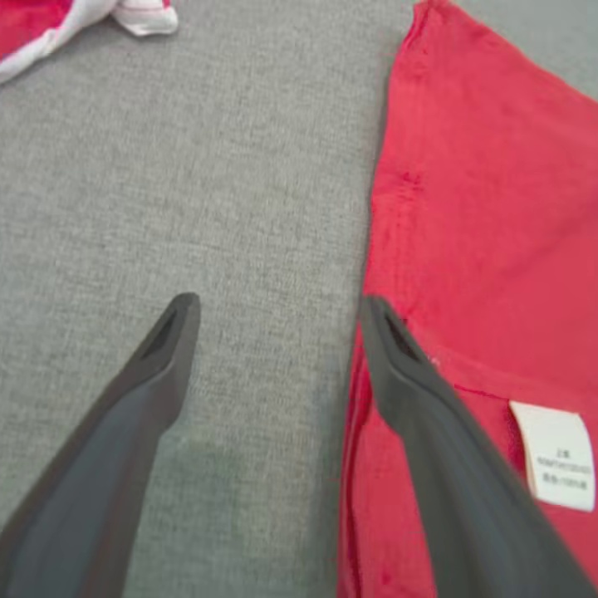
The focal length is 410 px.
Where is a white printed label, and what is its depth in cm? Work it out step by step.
Location: (554, 433)
Edge pixels: (546, 408), (569, 507)
Size in the image = sqrt((569 - 546)^2 + (507 - 408)^2) = 102 px
True size ≈ 3.2 cm
Depth = focal length * true size / size in the image = 410 * 3.2 / 102 = 12.9 cm
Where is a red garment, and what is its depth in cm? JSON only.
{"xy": [584, 267], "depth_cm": 17.6}
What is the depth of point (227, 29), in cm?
17.2
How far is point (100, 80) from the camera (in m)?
0.149
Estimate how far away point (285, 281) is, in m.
0.140
